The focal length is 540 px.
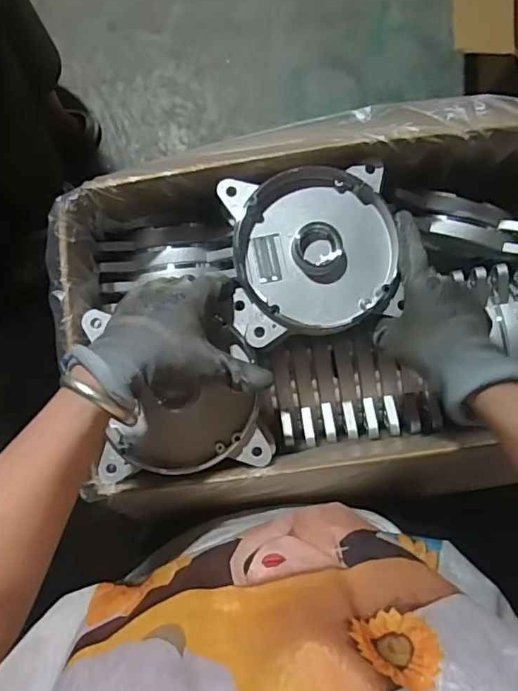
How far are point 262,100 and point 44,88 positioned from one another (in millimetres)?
565

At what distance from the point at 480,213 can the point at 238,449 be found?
0.328 m

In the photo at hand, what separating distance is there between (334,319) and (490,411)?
5.62 inches

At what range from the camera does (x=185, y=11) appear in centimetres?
145.7

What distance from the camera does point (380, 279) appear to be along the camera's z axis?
1.540 feet

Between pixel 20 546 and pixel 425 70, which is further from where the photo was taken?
pixel 425 70

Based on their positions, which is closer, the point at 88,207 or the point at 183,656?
the point at 183,656

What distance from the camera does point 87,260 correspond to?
48.1cm

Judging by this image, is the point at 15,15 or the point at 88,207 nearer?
the point at 88,207

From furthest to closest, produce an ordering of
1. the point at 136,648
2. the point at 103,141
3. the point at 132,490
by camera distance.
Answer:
the point at 103,141, the point at 132,490, the point at 136,648

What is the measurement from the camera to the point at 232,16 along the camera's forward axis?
1.434 m

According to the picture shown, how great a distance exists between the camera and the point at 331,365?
517 millimetres

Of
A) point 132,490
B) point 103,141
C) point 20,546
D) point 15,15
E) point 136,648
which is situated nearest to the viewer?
point 136,648

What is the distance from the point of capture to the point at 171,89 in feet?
4.696

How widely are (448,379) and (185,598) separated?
237 millimetres

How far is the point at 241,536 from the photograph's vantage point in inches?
12.49

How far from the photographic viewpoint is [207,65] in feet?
4.750

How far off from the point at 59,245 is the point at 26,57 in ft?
2.690

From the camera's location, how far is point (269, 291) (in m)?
0.463

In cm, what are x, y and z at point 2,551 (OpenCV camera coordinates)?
(-14.5, 11.7, 30.7)

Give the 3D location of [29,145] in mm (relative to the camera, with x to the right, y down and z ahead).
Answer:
(-500, -438, 1180)

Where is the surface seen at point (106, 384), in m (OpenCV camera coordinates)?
(-0.096, 0.024, 0.341)

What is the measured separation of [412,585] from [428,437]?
0.245 metres
